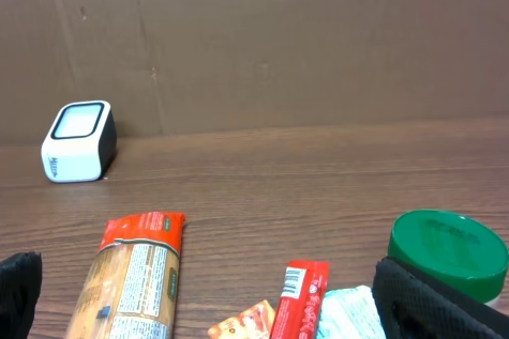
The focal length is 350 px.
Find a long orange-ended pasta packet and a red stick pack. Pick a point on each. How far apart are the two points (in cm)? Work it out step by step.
Long orange-ended pasta packet: pixel (128, 297), depth ≈ 27.5 cm
Red stick pack: pixel (305, 279), depth ≈ 27.1 cm
Difference in the image plane ≈ 14.1 cm
Depth difference = 27.5 - 27.1 = 0.4 cm
Straight-line distance = sqrt(difference in the image plane^2 + depth difference^2) = sqrt(14.1^2 + 0.4^2) = 14.1 cm
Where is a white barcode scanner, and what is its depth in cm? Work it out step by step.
Location: (79, 144)
Edge pixels: (44, 141), (116, 141)
Size in the image = 116 - 44 = 72 px
Actual size ≈ 10.8 cm
Distance = focal length * actual size / size in the image = 350 * 10.8 / 72 = 52.5 cm
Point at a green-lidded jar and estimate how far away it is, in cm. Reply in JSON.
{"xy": [442, 242], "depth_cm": 22.8}
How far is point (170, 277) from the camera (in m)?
0.309
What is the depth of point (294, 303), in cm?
25.4
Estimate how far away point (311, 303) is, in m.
0.252
